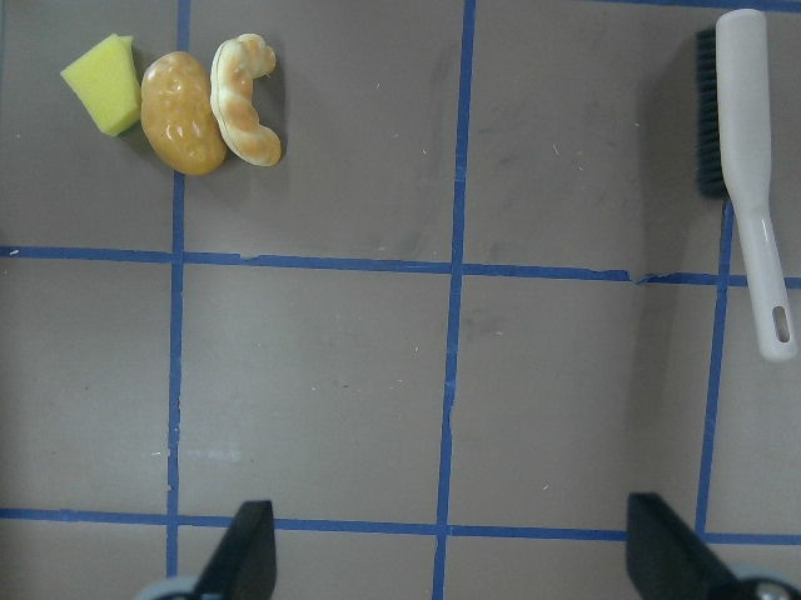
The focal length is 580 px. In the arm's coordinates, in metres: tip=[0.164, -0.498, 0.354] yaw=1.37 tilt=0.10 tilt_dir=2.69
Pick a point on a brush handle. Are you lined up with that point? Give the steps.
Brush handle: at (760, 255)
Spot straight below the gripper: (411, 362)
Offset right in the image ≈ 0.269 m
Offset up in the image ≈ 0.083 m
Image right, in the arm's axes = (cos(yaw), sin(yaw)) = (cos(1.37), sin(1.37)) = (0.199, 0.980)
Image up, in the arm's axes = (-sin(yaw), cos(yaw)) = (-0.980, 0.199)
Move = offset right * image right + offset up * image up = 0.269 * (0.199, 0.980) + 0.083 * (-0.980, 0.199) = (-0.028, 0.280) m
Goal = tip + move = (0.164, -0.498) + (-0.028, 0.280) = (0.136, -0.218) m
Distance to move = sqrt((-0.028)^2 + 0.280^2) = 0.281 m
Lined up (within 0.02 m)? 0.281 >= 0.02, so no
